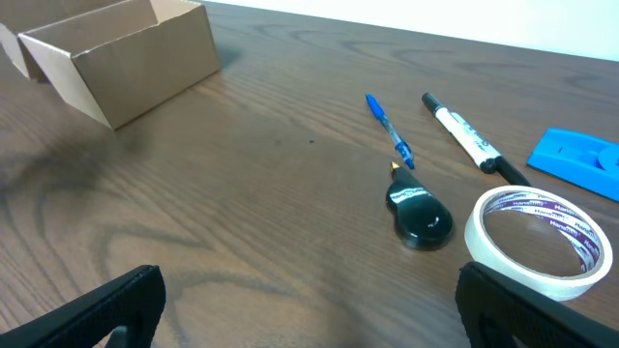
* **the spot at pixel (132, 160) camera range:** 35.6 cm
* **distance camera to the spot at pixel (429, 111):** 38.9 cm
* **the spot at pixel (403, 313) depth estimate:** 22.0 cm
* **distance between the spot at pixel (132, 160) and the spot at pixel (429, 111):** 35.8 cm
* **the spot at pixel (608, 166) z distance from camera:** 27.2 cm
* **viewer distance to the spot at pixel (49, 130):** 40.9 cm
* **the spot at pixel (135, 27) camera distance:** 49.5 cm
